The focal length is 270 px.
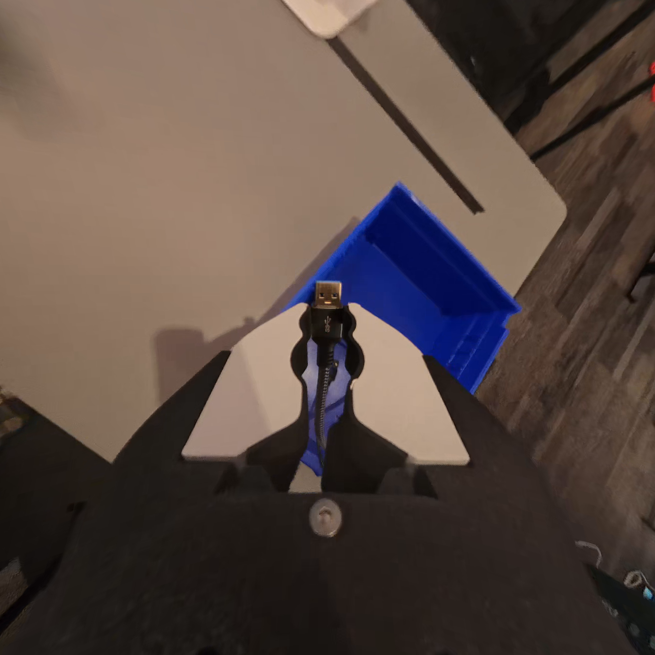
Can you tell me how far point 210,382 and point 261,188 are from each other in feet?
1.11

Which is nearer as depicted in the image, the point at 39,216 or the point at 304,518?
the point at 304,518

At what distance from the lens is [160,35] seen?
33.4 cm

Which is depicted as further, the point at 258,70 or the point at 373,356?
the point at 258,70

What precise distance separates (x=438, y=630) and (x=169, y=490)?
5.2cm

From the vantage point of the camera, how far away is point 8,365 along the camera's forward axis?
0.879 feet

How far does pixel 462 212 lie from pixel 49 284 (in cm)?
55.0

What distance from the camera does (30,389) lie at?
0.27 metres

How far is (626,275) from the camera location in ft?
5.61

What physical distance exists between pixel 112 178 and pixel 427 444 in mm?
407

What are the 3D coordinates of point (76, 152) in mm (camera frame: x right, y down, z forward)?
(-273, -190, 299)

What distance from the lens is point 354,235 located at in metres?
0.27

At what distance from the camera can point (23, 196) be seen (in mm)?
282

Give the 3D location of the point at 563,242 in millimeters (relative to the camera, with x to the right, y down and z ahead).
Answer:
(1350, -488, 1575)

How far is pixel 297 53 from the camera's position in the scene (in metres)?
0.39

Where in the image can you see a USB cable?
[324, 386]

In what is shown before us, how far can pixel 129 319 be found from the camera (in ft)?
0.99

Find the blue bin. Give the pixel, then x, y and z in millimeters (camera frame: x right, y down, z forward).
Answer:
(418, 283), at (133, -64, 402)

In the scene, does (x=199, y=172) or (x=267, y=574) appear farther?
(x=199, y=172)
